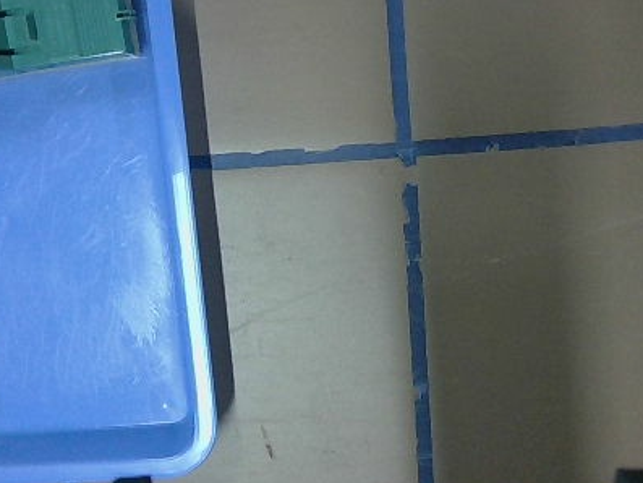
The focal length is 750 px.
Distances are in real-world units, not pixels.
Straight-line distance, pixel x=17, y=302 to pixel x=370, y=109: 259 millimeters.
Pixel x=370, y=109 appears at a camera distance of 457 millimeters.
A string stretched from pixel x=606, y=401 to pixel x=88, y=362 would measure 335 millimeters.
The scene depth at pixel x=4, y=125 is 469 millimeters.
